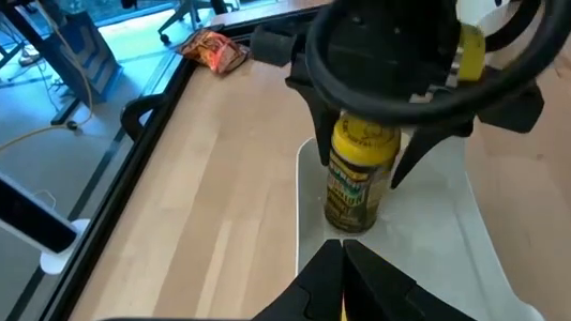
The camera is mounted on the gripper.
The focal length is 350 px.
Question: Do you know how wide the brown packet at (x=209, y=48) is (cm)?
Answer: approx. 5.8 centimetres

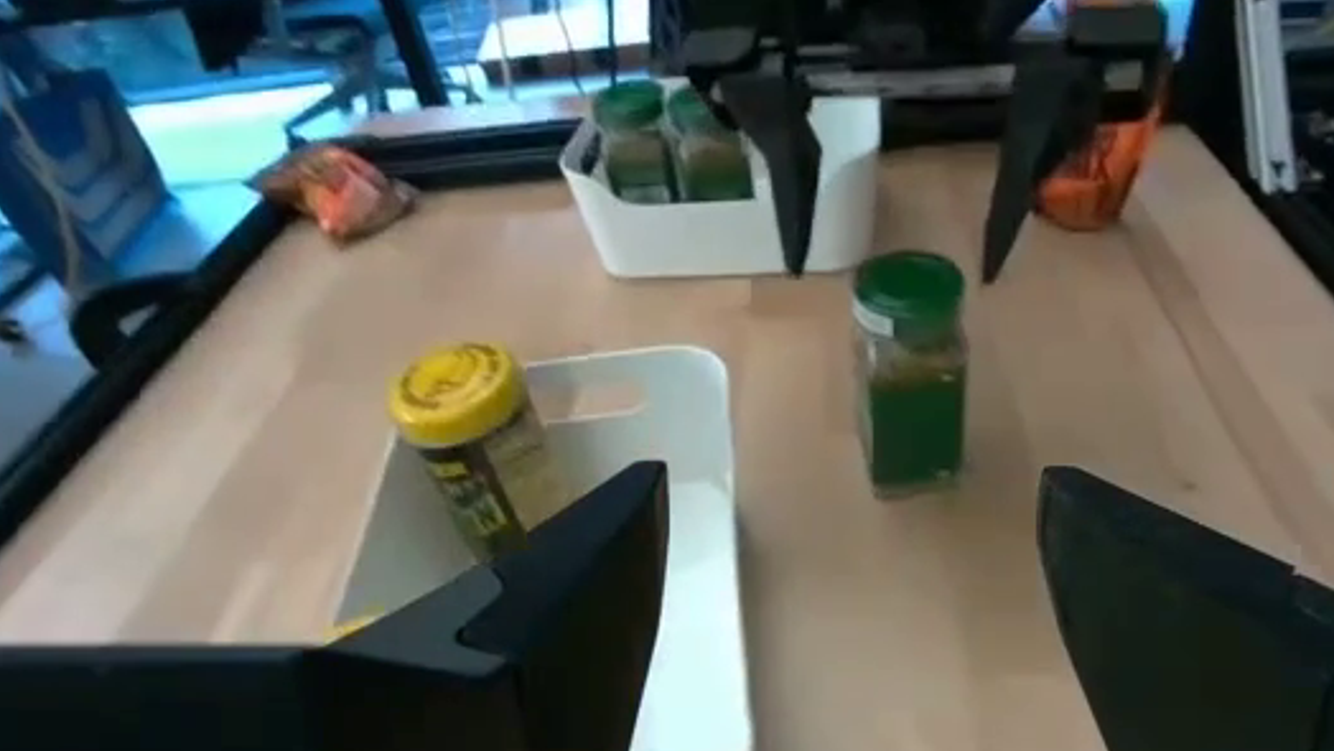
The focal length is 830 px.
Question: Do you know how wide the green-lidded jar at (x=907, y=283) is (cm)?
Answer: approx. 4.3 centimetres

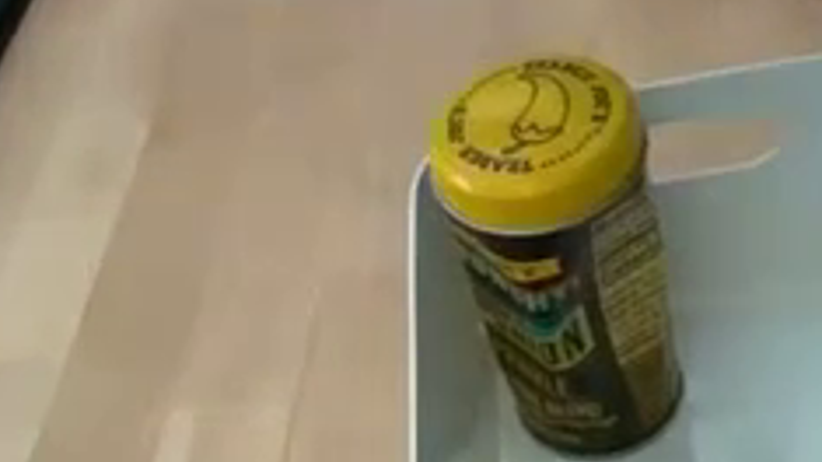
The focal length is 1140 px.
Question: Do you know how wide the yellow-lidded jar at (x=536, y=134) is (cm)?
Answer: approx. 4.7 centimetres

